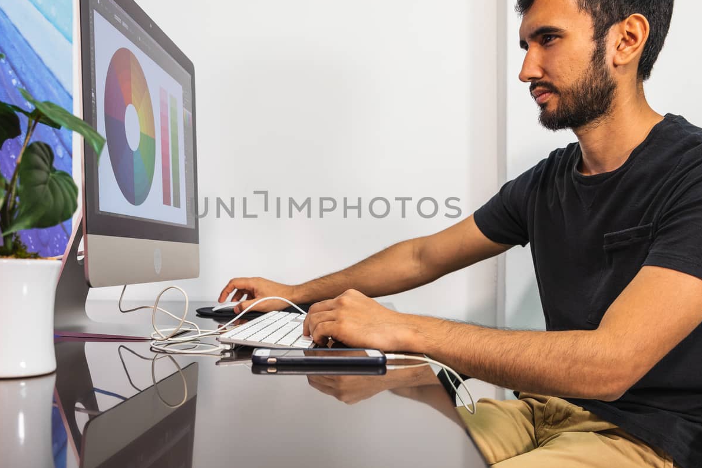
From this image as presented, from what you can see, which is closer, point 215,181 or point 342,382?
point 342,382

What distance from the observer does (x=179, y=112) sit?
1457mm

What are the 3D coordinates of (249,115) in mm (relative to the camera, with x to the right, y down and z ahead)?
(-339, -394, 2150)

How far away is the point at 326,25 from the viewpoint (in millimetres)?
2132

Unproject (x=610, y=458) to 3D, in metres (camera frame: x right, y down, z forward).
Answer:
(0.41, 0.36, 1.08)

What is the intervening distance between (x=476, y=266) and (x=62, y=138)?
4.36ft

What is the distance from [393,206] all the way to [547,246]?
738 millimetres

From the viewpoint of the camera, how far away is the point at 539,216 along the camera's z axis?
5.00ft

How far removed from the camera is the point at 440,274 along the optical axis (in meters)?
1.76

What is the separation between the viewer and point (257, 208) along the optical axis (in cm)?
216

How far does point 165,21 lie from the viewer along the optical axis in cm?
214

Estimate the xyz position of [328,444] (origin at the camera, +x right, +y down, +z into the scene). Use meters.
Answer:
(-0.02, 0.16, 0.52)

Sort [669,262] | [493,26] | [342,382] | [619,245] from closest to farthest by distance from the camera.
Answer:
[342,382]
[669,262]
[619,245]
[493,26]

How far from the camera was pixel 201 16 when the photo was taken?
214 centimetres

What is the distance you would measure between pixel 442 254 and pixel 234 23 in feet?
3.49

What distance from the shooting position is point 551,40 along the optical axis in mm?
1459

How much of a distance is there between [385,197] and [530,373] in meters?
1.21

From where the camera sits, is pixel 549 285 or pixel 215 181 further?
pixel 215 181

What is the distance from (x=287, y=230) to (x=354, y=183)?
270 millimetres

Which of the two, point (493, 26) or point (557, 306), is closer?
point (557, 306)

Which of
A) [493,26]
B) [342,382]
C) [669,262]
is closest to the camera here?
[342,382]

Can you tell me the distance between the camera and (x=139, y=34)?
117 cm

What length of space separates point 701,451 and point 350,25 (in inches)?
61.9
